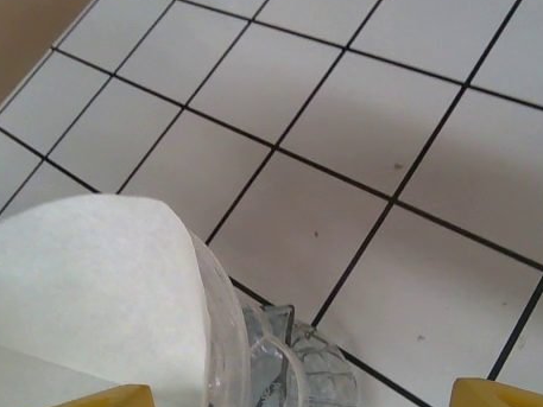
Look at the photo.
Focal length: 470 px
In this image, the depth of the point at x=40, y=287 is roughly 13.4 centimetres.
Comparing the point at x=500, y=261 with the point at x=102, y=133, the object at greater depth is the point at x=102, y=133.
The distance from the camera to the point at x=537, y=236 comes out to 26.4 centimetres.
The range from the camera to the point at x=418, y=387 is 24.9 centimetres.
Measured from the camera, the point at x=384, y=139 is 32.7 centimetres away.
